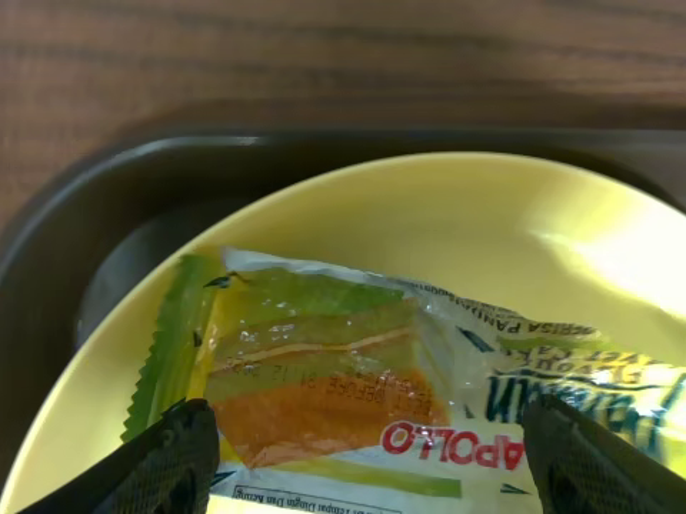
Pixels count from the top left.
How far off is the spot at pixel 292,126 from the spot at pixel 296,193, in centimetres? 2.9 cm.
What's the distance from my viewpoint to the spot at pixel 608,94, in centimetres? 11.5 cm.
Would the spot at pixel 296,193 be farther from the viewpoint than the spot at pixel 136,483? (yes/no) Yes.
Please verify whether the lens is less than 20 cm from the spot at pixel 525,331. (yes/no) Yes.
